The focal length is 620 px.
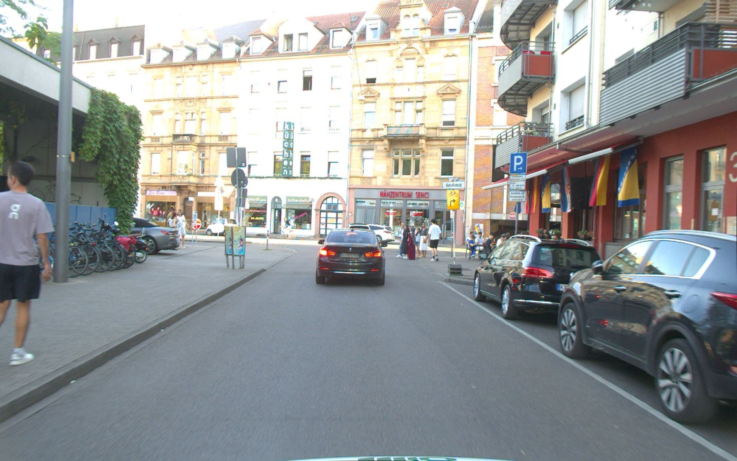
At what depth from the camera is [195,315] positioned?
413 inches

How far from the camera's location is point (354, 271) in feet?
49.9

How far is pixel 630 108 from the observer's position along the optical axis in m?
14.0

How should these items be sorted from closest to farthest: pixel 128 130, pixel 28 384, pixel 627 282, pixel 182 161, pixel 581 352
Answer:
pixel 28 384
pixel 627 282
pixel 581 352
pixel 128 130
pixel 182 161

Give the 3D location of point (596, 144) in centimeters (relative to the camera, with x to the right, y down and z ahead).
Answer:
(648, -228, 1808)

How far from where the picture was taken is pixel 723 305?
5169mm

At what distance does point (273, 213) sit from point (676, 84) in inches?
1936

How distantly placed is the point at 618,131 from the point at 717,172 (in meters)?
2.95

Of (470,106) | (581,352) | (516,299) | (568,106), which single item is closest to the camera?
(581,352)

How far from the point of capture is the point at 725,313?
200 inches

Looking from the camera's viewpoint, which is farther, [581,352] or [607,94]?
[607,94]

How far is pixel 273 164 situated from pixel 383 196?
11.6 m

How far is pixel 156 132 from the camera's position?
63.7m

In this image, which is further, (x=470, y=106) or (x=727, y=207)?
(x=470, y=106)

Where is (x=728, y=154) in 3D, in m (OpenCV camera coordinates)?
(7.16, -1.40, 12.56)

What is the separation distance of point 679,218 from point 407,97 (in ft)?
134

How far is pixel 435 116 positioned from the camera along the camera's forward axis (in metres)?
52.8

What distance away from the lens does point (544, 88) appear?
2429 cm

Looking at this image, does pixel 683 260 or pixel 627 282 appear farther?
pixel 627 282

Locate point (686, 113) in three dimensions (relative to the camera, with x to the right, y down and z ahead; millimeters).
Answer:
(6596, -2279, 13124)

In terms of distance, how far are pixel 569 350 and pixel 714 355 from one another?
10.1 ft

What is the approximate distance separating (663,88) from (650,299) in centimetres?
785

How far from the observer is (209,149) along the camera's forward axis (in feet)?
200
